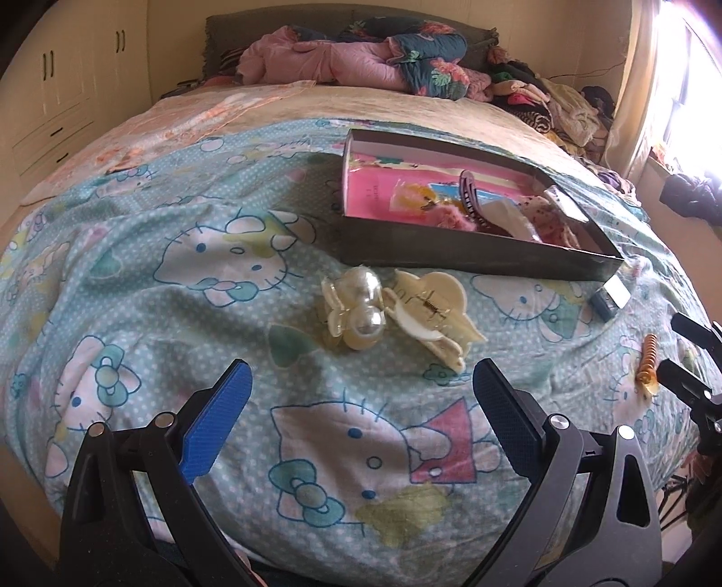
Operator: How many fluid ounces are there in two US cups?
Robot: Two US cups equal 16 US fluid ounces.
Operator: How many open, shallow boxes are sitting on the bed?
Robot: One
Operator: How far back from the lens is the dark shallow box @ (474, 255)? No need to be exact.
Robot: 0.19 meters
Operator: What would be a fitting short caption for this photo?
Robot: Robot grippers above hair accessories on a bed
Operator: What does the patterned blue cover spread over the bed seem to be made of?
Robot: Fabric
